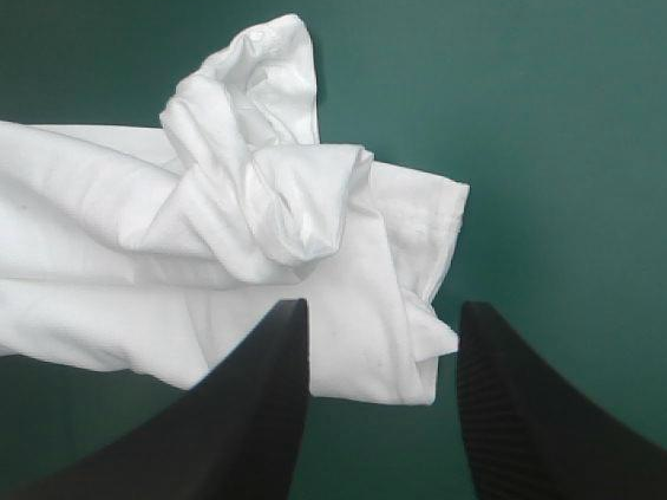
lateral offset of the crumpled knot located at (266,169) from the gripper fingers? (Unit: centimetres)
left 4.7

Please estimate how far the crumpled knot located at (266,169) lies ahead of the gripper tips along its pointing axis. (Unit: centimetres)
12.5

